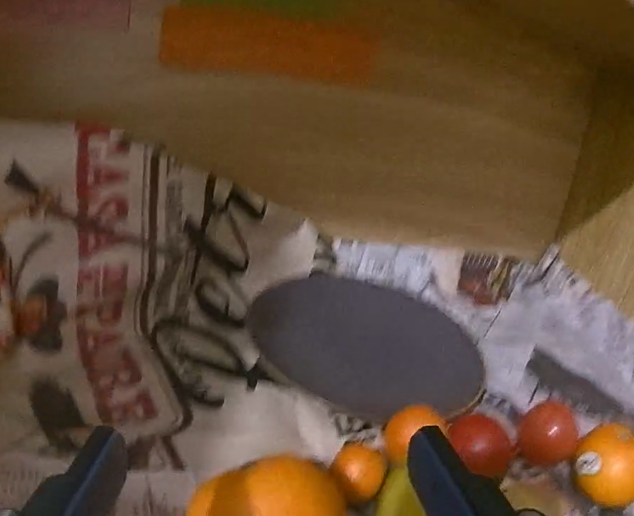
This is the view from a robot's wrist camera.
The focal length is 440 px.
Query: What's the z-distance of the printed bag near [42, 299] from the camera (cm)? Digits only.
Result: 26.4
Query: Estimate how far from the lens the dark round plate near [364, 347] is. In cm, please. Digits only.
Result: 34.1
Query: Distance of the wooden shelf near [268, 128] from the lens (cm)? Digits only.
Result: 40.7
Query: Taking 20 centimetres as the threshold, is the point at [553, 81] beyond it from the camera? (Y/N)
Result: Y.
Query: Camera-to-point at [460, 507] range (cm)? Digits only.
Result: 7.6
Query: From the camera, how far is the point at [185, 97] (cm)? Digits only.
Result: 37.3
